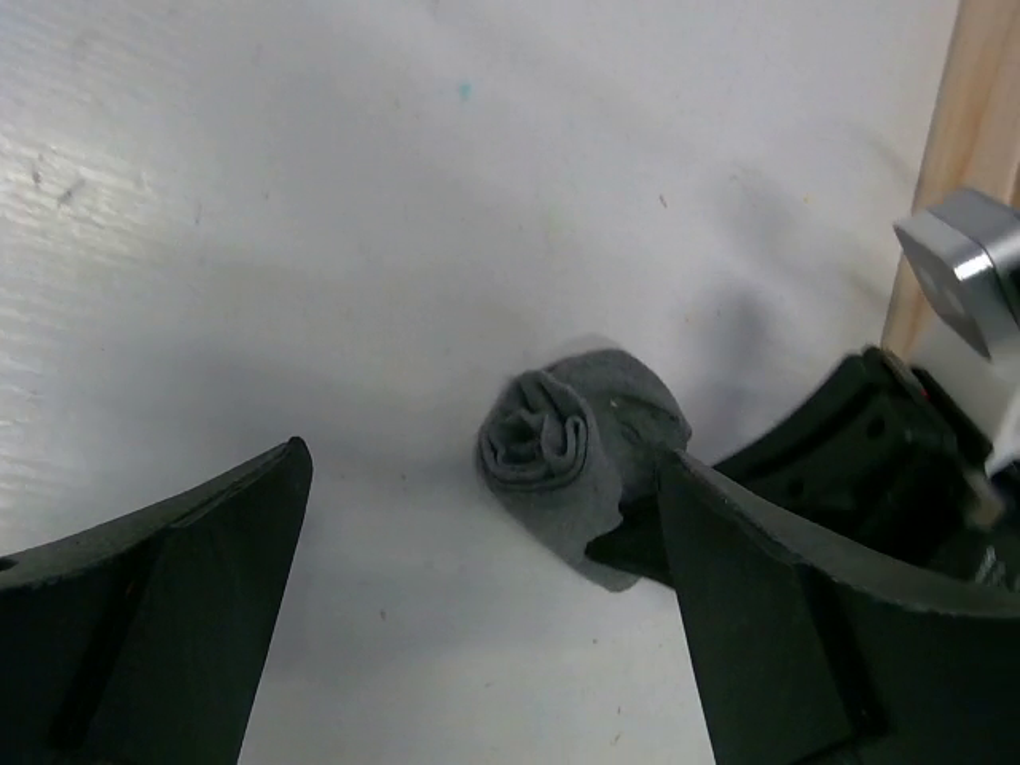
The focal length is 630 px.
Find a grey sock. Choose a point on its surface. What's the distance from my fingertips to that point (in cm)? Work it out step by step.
Where the fingertips would meet: at (482, 460), depth ~ 14.9 cm
Grey sock: at (571, 439), depth ~ 22.0 cm
Ahead = object depth - fingertip depth = 22.0 - 14.9 = 7.1 cm
Right of the fingertips ~ 2.8 cm
Down from the fingertips ~ 0.1 cm
Straight-line distance = sqrt(ahead**2 + right**2 + down**2) = sqrt(7.1**2 + 2.8**2 + 0.1**2) = 7.6 cm
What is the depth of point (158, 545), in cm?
8.6
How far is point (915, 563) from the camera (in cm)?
19.5
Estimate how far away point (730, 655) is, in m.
0.10
